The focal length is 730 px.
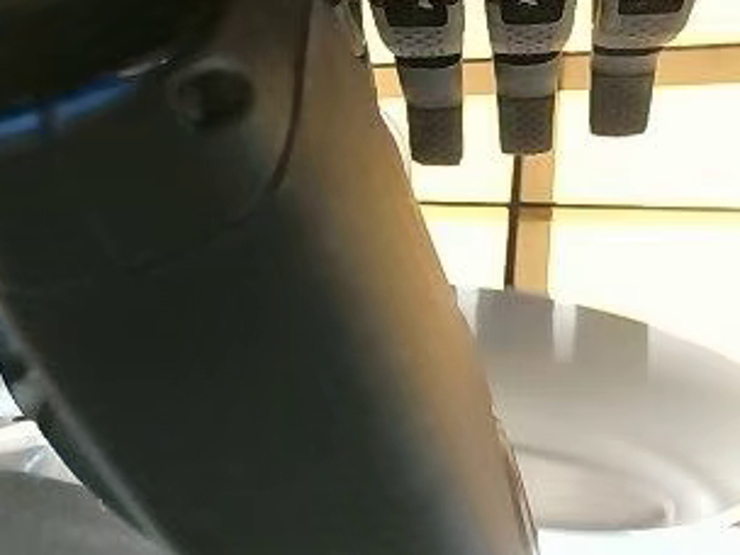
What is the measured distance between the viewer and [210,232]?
55 millimetres

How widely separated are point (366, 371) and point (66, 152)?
0.095 ft

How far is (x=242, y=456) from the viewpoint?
0.218 feet

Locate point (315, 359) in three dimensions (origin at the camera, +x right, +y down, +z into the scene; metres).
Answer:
(-0.004, 0.007, 0.062)

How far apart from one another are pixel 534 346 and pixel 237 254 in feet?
0.538

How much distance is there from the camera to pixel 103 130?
0.165 feet

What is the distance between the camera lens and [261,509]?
0.070m

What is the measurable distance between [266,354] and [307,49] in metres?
0.024

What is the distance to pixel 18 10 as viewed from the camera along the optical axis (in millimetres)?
52

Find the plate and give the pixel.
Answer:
[626, 419]

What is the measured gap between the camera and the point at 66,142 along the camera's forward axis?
0.051 m

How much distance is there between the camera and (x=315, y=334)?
6.1 centimetres

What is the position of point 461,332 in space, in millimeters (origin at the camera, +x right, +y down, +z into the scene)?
(10, 6, 77)

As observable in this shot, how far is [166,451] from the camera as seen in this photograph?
0.214 ft
